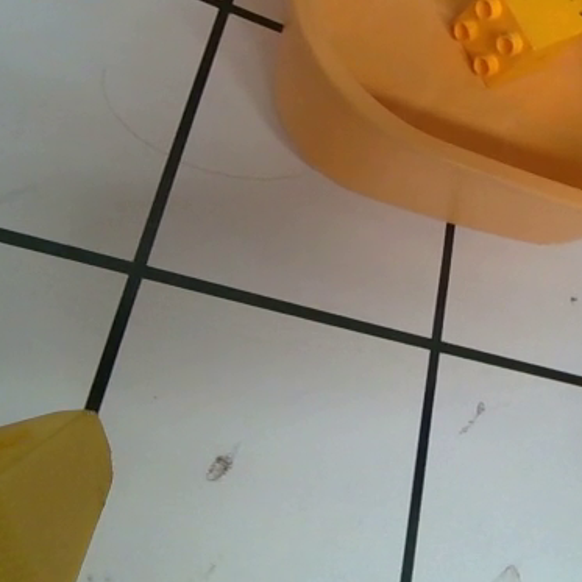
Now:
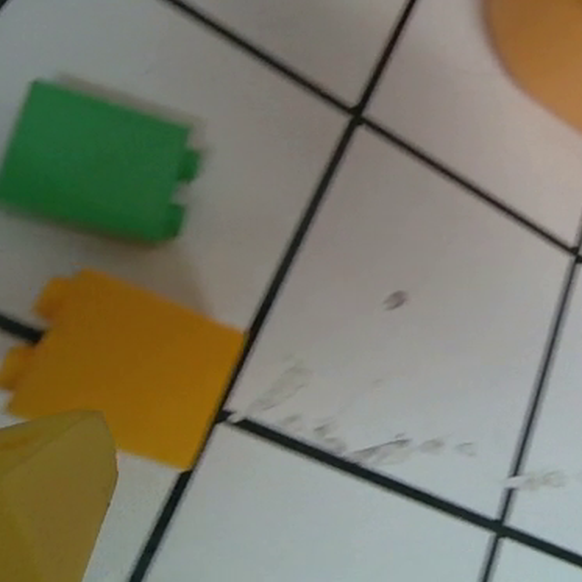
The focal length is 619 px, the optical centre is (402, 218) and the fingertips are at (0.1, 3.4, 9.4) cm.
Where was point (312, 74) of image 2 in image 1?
[75, 243]
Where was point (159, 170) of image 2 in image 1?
out of view
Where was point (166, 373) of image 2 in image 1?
out of view
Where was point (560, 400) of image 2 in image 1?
[444, 515]
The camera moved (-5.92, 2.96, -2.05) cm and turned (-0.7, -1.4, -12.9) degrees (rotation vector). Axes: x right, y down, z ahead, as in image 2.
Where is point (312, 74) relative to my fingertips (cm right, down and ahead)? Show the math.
In image 1: (75, 243)
Lens distortion: small
With the camera's turn undone = (75, 243) rotated by (0.7, 1.4, 12.9) degrees = (97, 164)
Disparity in x = 97 - 312 = -215 px
Pixels from centre = 97 - 402 = -305 px
Depth = (focal length · move right - pixels from centre · move ahead) / disparity = (619 · (-5.92) - (-305) · (-2.05)) / (-215) = (-3664.48 - 625.25) / (-215) = -4289.73 / (-215) = 20.0 cm
Right of the camera = (x - centre x) · depth / focal length = (312 - 402) · 20.0 / 619 = -2.9 cm
Down from the camera = (y - centre y) · depth / focal length = (74 - 218) · 20.0 / 619 = -4.7 cm
From the fingertips = (right, down, depth) - fingertips = (-2.9, -4.7, 20.0) - (0.1, 3.4, 9.4) = (-3.0, -8.1, 10.6) cm
Between the fingers? no
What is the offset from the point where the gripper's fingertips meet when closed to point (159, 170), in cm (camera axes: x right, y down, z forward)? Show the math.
In image 1: out of view, so can't triangulate
Estimated depth ≈ 15.6 cm
Right of the camera = (x - centre x) · depth / focal length = (159 - 402) · 15.6 / 619 = -6.1 cm
Down from the camera = (y - centre y) · depth / focal length = (170 - 218) · 15.6 / 619 = -1.2 cm
From the fingertips = (right, down, depth) - fingertips = (-6.1, -1.2, 15.6) - (0.1, 3.4, 9.4) = (-6.2, -4.6, 6.2) cm
Between the fingers? no
